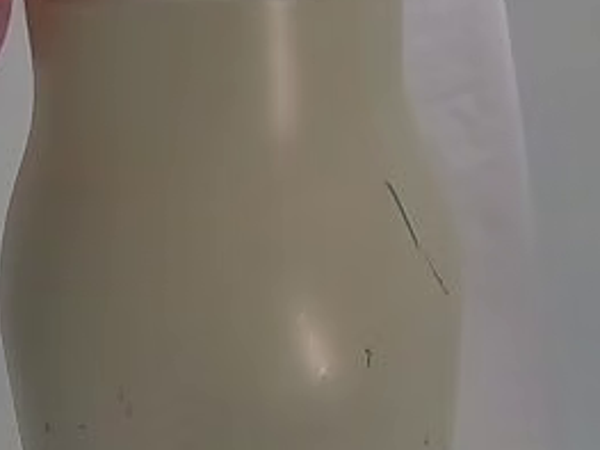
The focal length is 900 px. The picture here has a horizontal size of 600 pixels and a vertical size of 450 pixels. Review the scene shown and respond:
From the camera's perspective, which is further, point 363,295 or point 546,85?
point 546,85

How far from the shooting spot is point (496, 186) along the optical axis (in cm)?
61.5

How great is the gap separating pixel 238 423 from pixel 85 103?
0.044 meters

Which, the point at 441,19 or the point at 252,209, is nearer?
the point at 252,209

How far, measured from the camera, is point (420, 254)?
0.386ft

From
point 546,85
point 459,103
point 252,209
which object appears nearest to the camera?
point 252,209

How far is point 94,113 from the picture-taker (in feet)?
0.344

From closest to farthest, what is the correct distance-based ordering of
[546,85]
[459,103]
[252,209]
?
[252,209]
[459,103]
[546,85]

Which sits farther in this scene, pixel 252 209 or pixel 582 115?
pixel 582 115

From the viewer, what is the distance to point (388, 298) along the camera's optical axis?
0.115 metres

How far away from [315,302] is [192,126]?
2.6 cm

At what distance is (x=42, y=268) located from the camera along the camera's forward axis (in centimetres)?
11.3

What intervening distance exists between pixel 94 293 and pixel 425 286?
0.043 meters

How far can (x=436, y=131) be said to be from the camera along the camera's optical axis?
61.8cm

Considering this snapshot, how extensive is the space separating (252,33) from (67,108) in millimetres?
25

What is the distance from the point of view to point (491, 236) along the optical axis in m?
0.606

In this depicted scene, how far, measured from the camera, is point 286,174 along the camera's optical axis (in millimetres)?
105

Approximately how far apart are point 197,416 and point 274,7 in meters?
0.050

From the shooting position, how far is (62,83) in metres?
0.106

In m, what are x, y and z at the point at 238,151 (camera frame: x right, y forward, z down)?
(-0.007, 0.103, -0.008)

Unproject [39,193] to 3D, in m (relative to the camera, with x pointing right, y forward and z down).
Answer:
(-0.033, 0.112, -0.004)

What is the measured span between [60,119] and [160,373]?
34 mm

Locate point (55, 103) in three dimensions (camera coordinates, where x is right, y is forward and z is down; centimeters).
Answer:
(-3.0, 10.9, -1.5)
